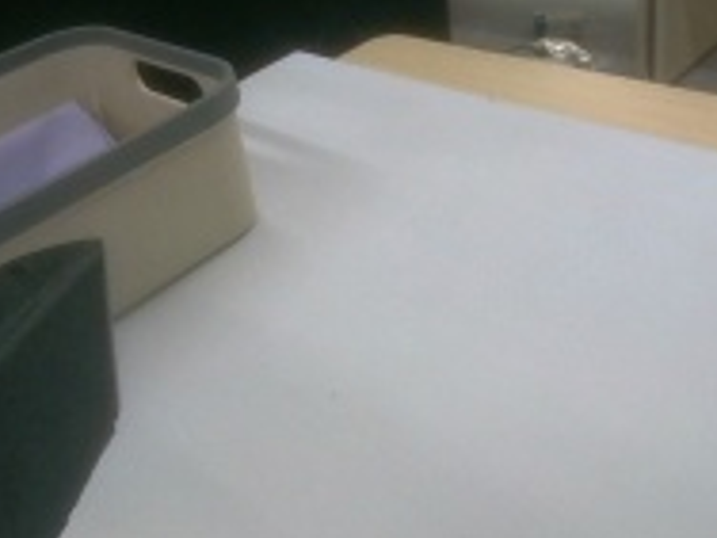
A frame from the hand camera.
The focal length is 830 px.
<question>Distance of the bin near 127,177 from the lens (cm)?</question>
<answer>About 39.0 centimetres.</answer>
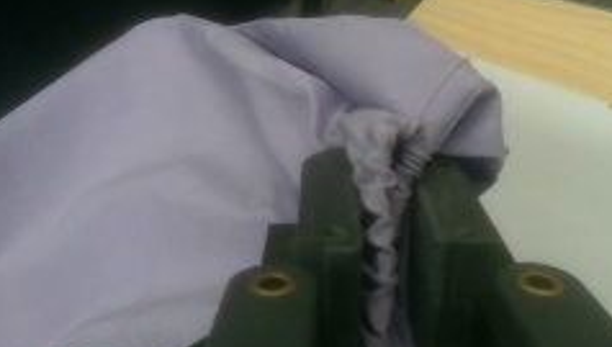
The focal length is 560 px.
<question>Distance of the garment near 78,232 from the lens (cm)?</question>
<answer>About 17.5 centimetres.</answer>
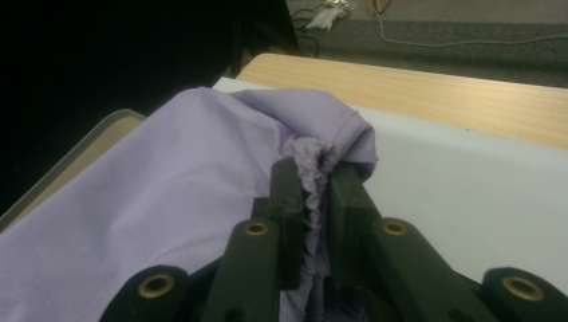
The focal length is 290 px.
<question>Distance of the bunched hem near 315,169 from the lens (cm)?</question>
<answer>About 9.2 centimetres.</answer>
